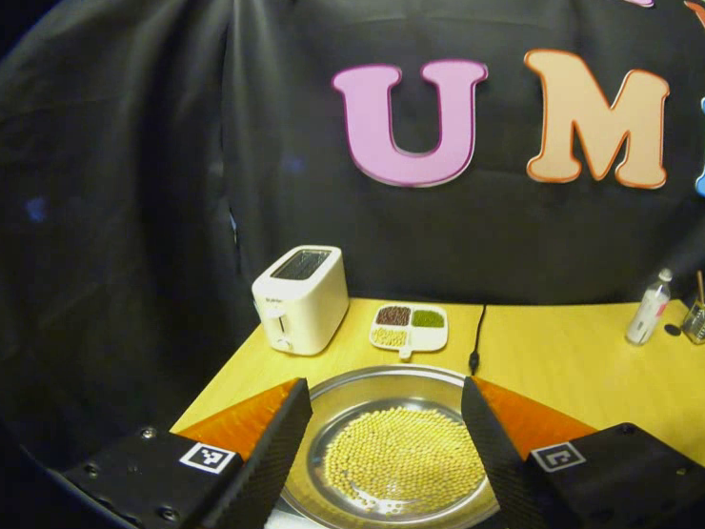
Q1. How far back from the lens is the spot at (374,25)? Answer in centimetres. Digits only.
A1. 45.3

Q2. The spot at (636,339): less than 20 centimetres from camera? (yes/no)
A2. No.

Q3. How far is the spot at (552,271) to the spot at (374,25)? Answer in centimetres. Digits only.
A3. 72.9

